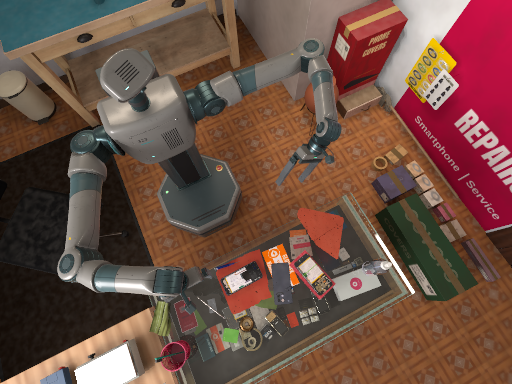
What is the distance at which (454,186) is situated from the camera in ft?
7.270

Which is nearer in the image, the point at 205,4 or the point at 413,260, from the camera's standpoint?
the point at 413,260

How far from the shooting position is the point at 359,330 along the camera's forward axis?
1.944 meters

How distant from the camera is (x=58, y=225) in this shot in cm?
171.2

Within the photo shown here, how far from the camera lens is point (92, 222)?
36.82 inches

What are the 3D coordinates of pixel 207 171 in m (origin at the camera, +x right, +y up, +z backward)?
(-0.334, 0.141, -1.986)

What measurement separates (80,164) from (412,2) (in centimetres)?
215.8

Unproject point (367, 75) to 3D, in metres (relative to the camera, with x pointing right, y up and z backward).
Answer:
(0.873, 0.913, -2.259)

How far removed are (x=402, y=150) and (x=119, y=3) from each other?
2251 millimetres

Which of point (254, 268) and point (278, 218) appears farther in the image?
point (278, 218)

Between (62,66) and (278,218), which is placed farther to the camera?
(62,66)

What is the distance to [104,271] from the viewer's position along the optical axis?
82.0cm

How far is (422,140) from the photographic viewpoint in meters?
2.312

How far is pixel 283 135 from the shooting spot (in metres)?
2.443

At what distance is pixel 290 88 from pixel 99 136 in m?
1.849

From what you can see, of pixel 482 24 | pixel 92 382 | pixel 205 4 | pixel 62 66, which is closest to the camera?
pixel 92 382

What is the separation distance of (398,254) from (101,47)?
2.997 metres

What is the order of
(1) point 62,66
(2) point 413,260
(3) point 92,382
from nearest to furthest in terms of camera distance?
(3) point 92,382 → (2) point 413,260 → (1) point 62,66

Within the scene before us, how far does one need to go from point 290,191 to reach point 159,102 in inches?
56.57

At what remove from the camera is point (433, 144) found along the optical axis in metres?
2.224

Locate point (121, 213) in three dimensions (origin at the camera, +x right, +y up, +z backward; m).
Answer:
(-1.049, -0.168, -2.248)

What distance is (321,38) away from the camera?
6.540 feet

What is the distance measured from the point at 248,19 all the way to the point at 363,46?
4.256 feet
